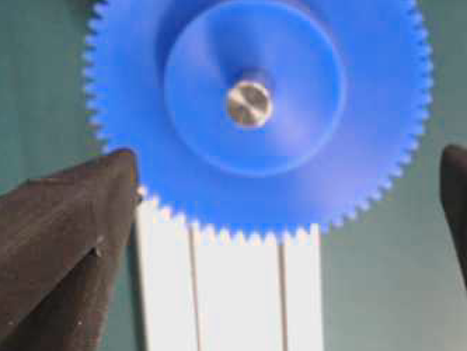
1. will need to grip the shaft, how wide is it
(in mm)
Roughly 12 mm.
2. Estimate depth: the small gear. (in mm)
Roughly 248 mm.
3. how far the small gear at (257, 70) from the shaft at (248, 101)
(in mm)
Roughly 17 mm.
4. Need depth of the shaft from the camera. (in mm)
Roughly 234 mm.
